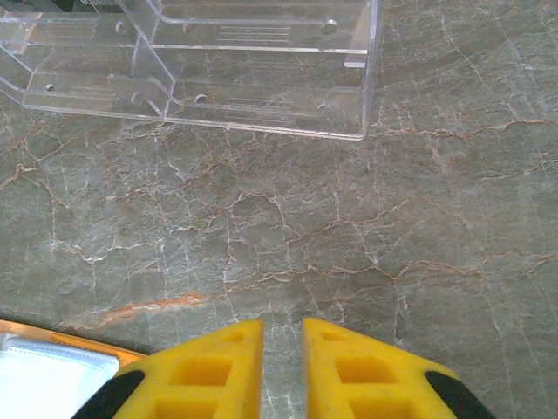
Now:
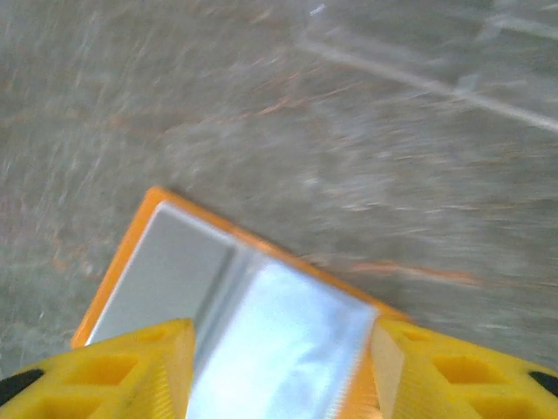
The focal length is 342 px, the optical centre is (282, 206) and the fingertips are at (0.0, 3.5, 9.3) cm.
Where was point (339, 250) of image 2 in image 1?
[87, 308]
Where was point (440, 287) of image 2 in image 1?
[178, 314]
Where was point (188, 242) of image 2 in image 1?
out of view
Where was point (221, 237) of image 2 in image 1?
out of view
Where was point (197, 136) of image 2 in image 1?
out of view
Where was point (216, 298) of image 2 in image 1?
out of view
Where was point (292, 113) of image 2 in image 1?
[28, 180]
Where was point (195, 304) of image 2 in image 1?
out of view
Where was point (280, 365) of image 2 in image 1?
out of view
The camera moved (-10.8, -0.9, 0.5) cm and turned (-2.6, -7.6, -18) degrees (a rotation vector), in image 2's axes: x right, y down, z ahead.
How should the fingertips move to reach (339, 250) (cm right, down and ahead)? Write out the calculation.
Same point in image 1: (87, 308)
Lens distortion: small
Corrected for the turn = (87, 308) rotated by (2.6, 7.6, 18) degrees = (126, 232)
Parallax in x = 126 - 339 = -213 px
Pixels from centre = 126 - 282 = -156 px
Depth = (focal length · move right - pixels from centre · move ahead) / parallax = (342 · (-10.8) - (-156) · 0.5) / (-213) = (-3693.6 - (-78)) / (-213) = -3615.6 / (-213) = 17.0 cm
Right of the camera = (x - centre x) · depth / focal length = (339 - 282) · 17.0 / 342 = 2.8 cm
Down from the camera = (y - centre y) · depth / focal length = (250 - 206) · 17.0 / 342 = 2.2 cm
From the fingertips = (right, down, depth) - fingertips = (2.8, 2.2, 17.0) - (0.0, 3.5, 9.3) = (2.8, -1.3, 7.7) cm
Between the fingers? no
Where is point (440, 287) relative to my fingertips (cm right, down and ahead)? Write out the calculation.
Same point in image 1: (178, 314)
Lens distortion: small
Corrected for the turn = (178, 314) rotated by (2.6, 7.6, 18) degrees = (202, 265)
Parallax in x = 202 - 440 = -238 px
Pixels from centre = 202 - 282 = -80 px
Depth = (focal length · move right - pixels from centre · move ahead) / parallax = (342 · (-10.8) - (-80) · 0.5) / (-238) = (-3693.6 - (-40)) / (-238) = -3653.6 / (-238) = 15.4 cm
Right of the camera = (x - centre x) · depth / focal length = (440 - 282) · 15.4 / 342 = 7.1 cm
Down from the camera = (y - centre y) · depth / focal length = (287 - 206) · 15.4 / 342 = 3.6 cm
From the fingertips = (right, down, depth) - fingertips = (7.1, 3.6, 15.4) - (0.0, 3.5, 9.3) = (7.1, 0.1, 6.1) cm
Between the fingers? no
